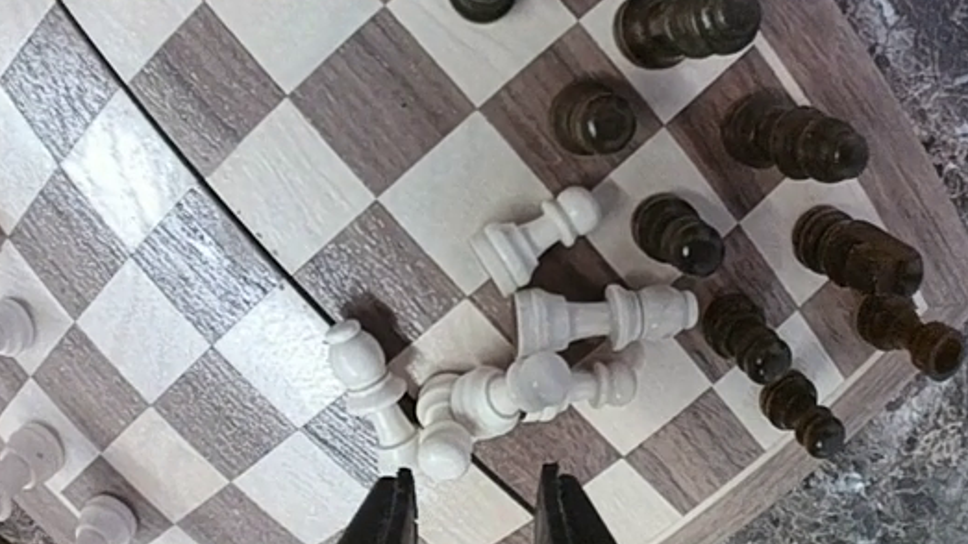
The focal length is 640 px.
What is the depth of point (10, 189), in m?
0.140
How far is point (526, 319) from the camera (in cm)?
13.1
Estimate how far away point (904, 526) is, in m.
0.191
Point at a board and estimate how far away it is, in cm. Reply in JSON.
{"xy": [208, 97], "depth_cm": 13.7}
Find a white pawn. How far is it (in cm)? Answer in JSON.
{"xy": [509, 248], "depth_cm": 12.9}
